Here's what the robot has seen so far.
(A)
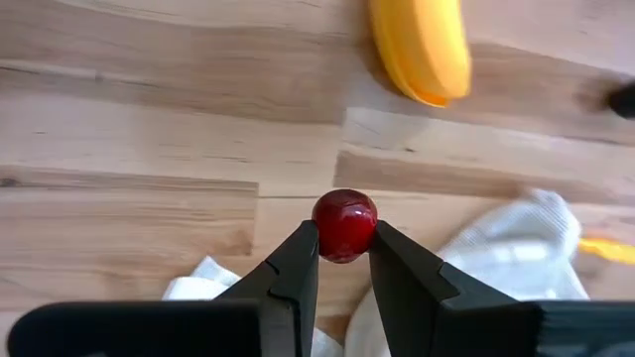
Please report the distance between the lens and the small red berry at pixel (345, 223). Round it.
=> Its depth is about 10 centimeters.
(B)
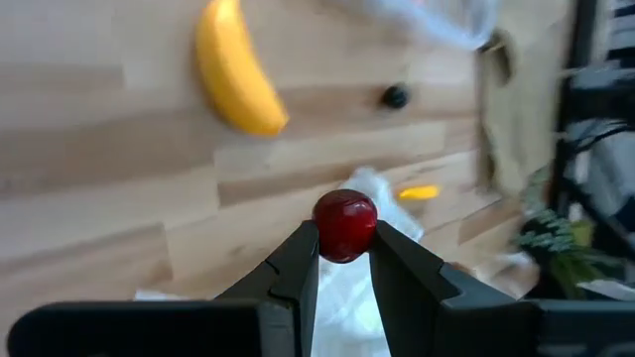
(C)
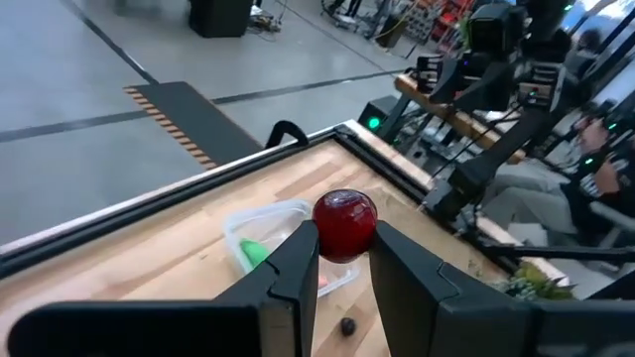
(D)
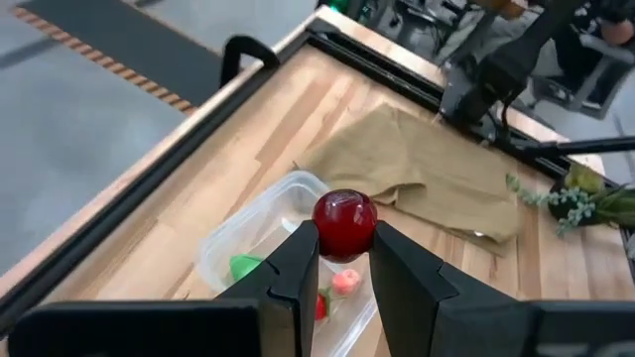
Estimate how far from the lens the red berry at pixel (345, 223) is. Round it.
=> The camera is 10 centimeters from the red berry at pixel (345, 223).
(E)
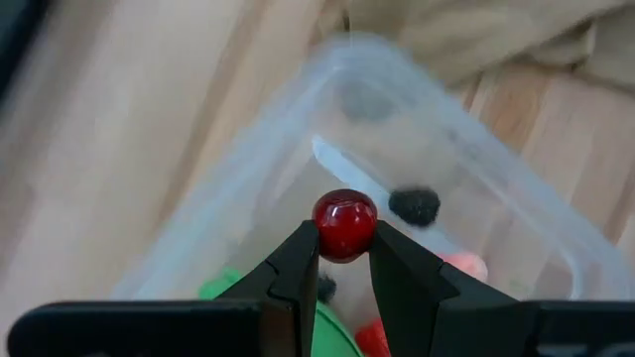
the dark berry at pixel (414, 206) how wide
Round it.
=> I'd estimate 3 centimeters.
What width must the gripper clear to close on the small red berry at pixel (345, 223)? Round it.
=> roughly 2 centimeters
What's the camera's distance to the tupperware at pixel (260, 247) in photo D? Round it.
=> Roughly 39 centimeters from the viewpoint.
